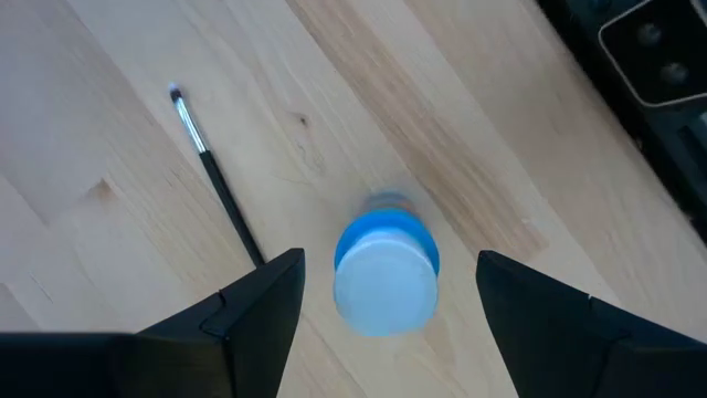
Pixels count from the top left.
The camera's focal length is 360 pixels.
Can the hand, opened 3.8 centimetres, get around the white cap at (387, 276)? Yes.
